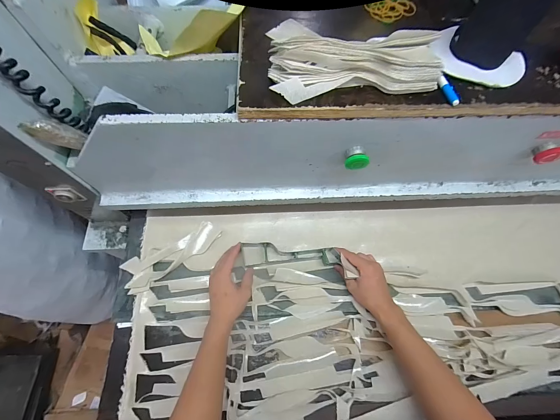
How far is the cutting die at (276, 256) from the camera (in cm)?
55.9
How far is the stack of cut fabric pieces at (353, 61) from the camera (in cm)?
34.0
